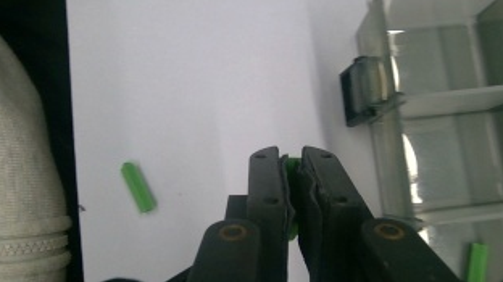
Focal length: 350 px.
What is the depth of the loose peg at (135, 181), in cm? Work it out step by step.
Physical span: about 2.7 cm
Edge pixels: (126, 162), (151, 212)
Apparent span = sqrt((151 - 126)^2 + (212 - 162)^2) = 56 px
Distance = focal length * physical span / apparent span = 350 * 2.7 / 56 = 16.9 cm
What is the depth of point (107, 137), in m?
0.175
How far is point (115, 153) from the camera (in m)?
0.174
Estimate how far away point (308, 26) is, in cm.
18.2
